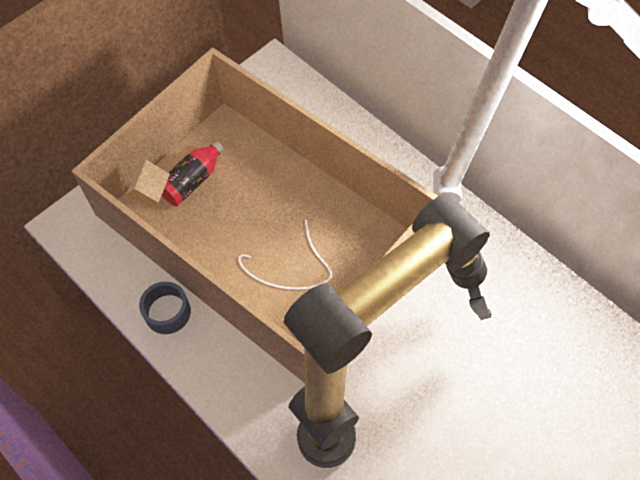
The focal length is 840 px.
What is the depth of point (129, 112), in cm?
215.3
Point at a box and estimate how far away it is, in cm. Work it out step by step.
Pixel: (148, 184)
Opposite edges: (140, 202), (155, 165)
Size in the image = √((155 − 140)² + (202 − 165)²) = 40 px
True size ≈ 8.1 cm
Distance from the camera = focal length × true size / size in the image = 840 × 8.1 / 40 = 170.1 cm
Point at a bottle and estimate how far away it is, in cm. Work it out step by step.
Pixel: (191, 173)
Opposite edges: (164, 198), (219, 143)
Size in the image = √((219 − 164)² + (198 − 143)²) = 78 px
True size ≈ 16.9 cm
Distance from the camera = focal length × true size / size in the image = 840 × 16.9 / 78 = 182.0 cm
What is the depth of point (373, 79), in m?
1.85
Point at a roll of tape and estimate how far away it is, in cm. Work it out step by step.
Pixel: (161, 292)
Opposite edges: (153, 284), (177, 331)
Size in the image = √((177 − 153)² + (331 − 284)²) = 53 px
True size ≈ 10.5 cm
Distance from the camera = focal length × true size / size in the image = 840 × 10.5 / 53 = 166.4 cm
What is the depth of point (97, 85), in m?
2.00
